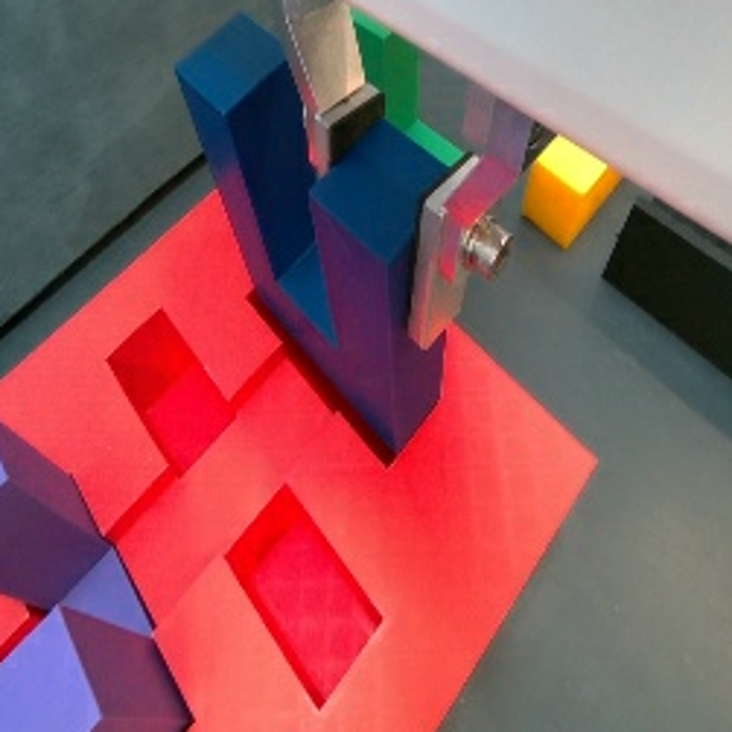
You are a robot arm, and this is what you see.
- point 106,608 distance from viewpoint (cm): 19
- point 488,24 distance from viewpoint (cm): 7
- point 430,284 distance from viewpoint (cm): 13
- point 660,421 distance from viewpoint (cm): 26
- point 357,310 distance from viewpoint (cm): 15
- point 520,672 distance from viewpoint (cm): 21
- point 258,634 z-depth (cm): 18
